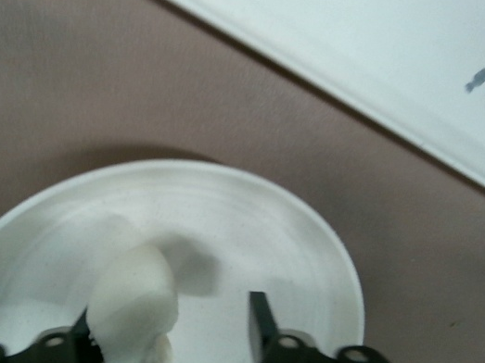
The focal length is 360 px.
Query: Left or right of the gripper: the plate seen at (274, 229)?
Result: Right, that's it.
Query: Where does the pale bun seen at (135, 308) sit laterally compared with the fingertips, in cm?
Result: Just about 1.3 cm to the left.
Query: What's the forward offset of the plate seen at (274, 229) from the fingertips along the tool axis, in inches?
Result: The plate seen at (274, 229): 0.4 in.
